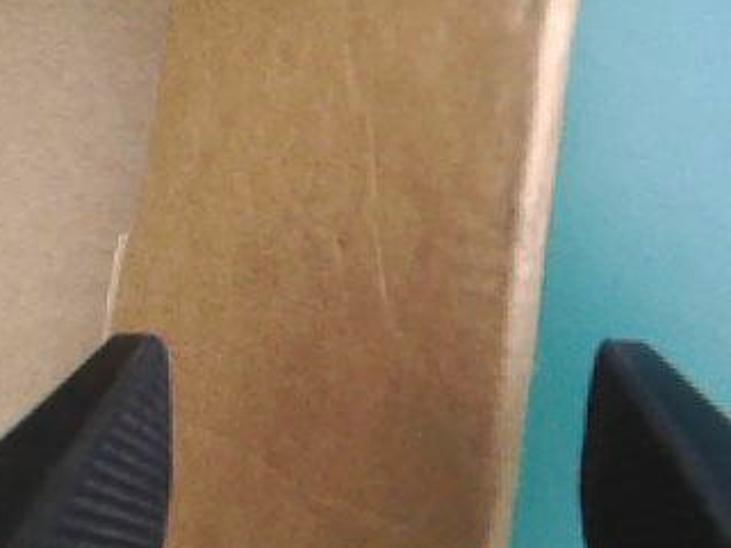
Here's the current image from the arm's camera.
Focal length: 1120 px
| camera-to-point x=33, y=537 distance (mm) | 83 |
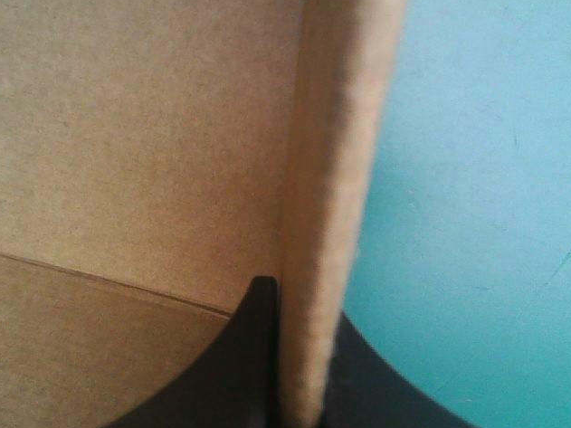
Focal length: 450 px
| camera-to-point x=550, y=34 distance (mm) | 174 |
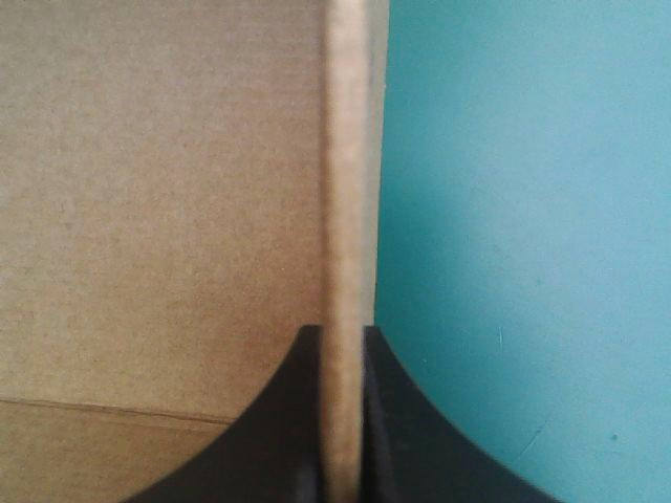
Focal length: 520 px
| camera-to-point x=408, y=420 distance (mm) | 80 |
